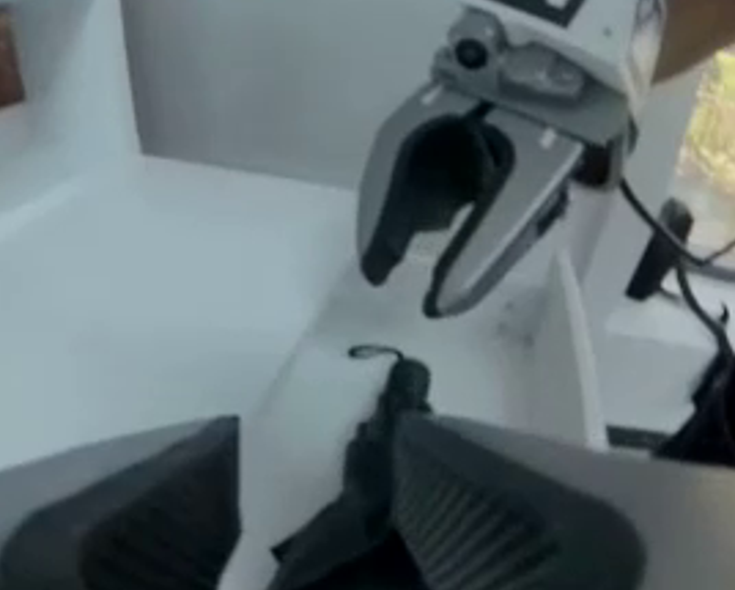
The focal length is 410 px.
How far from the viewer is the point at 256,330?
31.4cm

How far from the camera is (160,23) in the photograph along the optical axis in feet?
2.15

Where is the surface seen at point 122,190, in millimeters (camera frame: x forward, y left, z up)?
(427, 292, 118)

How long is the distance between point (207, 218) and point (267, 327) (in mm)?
168

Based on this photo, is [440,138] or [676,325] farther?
[676,325]

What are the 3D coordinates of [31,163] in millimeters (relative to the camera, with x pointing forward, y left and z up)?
(448, 473, 173)

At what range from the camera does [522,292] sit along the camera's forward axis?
0.39 metres

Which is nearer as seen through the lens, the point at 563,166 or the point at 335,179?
the point at 563,166

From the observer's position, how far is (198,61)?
69.8cm

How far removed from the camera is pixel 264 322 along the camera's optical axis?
1.051 ft

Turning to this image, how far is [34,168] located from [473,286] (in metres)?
0.59

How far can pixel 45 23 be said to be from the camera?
0.38 metres

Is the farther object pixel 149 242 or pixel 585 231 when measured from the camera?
pixel 585 231

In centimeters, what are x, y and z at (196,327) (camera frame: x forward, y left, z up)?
(30.6, 13.1, -2.9)

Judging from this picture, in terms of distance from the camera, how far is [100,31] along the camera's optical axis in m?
0.39

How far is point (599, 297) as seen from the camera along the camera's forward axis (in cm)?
75.1

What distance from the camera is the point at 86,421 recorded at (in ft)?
0.76

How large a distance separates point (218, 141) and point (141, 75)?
0.24m

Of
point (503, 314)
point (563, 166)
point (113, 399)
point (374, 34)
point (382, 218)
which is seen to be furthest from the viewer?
point (374, 34)

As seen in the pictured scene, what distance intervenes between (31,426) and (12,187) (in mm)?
358

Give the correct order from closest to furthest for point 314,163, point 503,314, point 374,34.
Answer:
point 503,314, point 374,34, point 314,163

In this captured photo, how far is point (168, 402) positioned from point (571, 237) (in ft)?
2.23

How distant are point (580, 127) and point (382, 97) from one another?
587 millimetres
